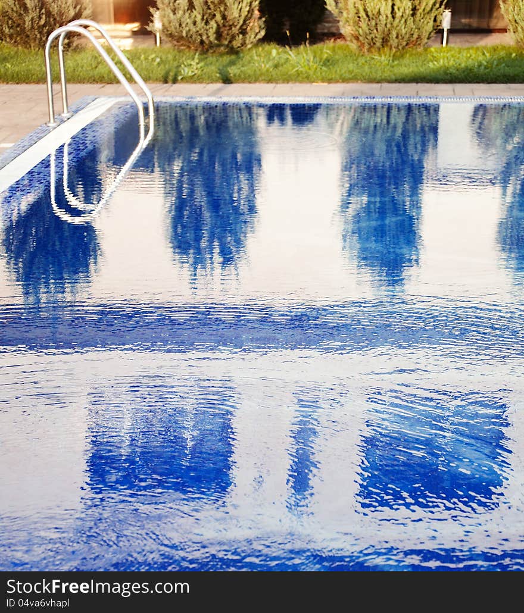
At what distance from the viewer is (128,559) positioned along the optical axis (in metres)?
3.10

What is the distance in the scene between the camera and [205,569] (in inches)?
120

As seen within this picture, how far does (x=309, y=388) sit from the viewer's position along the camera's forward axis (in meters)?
4.19

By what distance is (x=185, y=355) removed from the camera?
4.52 meters

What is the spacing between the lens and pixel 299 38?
15.6 meters

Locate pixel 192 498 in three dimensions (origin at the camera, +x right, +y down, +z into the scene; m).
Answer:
(-0.26, 0.71, 3.41)

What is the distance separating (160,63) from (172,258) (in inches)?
309

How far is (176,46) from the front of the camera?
13781mm

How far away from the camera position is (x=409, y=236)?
6.42m

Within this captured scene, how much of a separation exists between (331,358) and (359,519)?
4.27 ft

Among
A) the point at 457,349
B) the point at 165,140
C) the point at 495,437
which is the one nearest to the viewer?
the point at 495,437

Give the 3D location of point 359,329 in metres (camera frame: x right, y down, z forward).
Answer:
(0.51, 0.12, 4.82)

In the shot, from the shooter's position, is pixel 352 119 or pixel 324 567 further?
pixel 352 119

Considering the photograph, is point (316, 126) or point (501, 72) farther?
point (501, 72)

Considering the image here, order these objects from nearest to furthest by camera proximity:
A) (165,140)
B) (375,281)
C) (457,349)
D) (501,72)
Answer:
1. (457,349)
2. (375,281)
3. (165,140)
4. (501,72)

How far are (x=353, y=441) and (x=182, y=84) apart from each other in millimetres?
9269

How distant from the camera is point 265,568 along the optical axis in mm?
3066

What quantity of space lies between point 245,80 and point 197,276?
23.9ft

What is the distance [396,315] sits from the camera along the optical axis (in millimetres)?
5012

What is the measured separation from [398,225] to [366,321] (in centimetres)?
191

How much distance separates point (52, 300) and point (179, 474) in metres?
2.03

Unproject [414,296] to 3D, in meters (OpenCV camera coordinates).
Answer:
(0.88, -0.06, 5.31)

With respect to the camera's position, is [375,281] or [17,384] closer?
[17,384]
